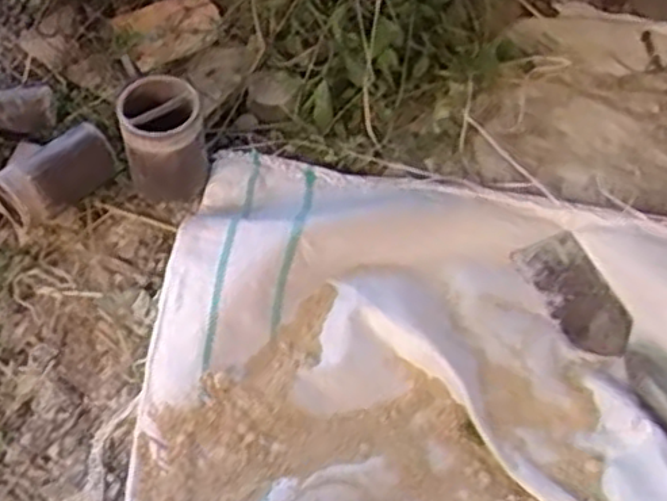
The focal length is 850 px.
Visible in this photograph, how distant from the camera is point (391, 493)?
690 mm

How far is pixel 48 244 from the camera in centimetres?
80.4

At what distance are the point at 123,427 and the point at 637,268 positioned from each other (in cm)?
48.7

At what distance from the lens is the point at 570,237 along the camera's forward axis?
835mm

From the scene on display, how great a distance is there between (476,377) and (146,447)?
11.26 inches

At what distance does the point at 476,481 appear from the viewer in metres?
0.704

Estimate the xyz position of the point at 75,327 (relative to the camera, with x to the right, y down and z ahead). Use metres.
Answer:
(-0.231, 0.068, 0.750)

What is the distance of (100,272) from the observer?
77.9 cm

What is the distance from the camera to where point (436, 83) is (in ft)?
2.959

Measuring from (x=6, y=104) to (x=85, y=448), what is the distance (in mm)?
360

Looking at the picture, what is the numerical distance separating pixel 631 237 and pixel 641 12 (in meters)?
0.377

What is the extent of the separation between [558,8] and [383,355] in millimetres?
507

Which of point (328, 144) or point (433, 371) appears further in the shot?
point (328, 144)

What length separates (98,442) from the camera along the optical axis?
695 millimetres

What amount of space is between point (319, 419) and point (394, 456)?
0.222 ft

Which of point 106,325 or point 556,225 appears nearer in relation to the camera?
point 106,325

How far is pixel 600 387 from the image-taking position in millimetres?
762

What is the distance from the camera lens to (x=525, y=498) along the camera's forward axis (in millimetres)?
695

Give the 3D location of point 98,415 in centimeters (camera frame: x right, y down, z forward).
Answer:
(-19.8, 13.8, 70.9)

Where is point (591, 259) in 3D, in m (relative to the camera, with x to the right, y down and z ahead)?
(0.247, 0.008, 0.827)

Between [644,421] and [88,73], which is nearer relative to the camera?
[644,421]
